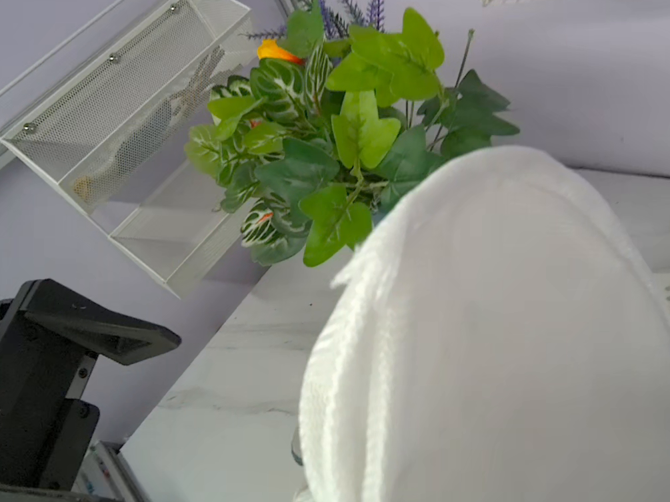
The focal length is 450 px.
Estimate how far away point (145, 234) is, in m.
0.70
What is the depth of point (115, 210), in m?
0.68
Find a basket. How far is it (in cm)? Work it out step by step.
Pixel: (89, 116)
Opposite edges: (76, 208), (249, 16)
Apparent size = √((249 − 76)² + (208 − 16)²) = 258 px
Real size ≈ 32.2 cm
Distance = focal length × real size / apparent size = 450 × 32.2 / 258 = 56.2 cm
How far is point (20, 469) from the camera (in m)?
0.23
